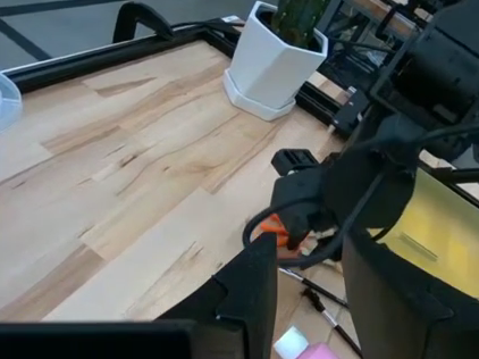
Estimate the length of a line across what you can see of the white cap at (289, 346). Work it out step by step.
Real size: about 2.8 cm
Edge pixels: (280, 356), (302, 334)
Apparent size = sqrt((302 - 280)^2 + (356 - 334)^2) = 31 px
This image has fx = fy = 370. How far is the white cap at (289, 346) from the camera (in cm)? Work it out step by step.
Depth = focal length * real size / apparent size = 370 * 2.8 / 31 = 33.4 cm
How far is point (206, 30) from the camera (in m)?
0.720
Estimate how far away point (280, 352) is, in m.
0.332
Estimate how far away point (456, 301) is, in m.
0.065
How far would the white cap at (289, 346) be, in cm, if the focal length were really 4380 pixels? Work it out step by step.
Depth = focal length * real size / apparent size = 4380 * 2.8 / 31 = 395.6 cm
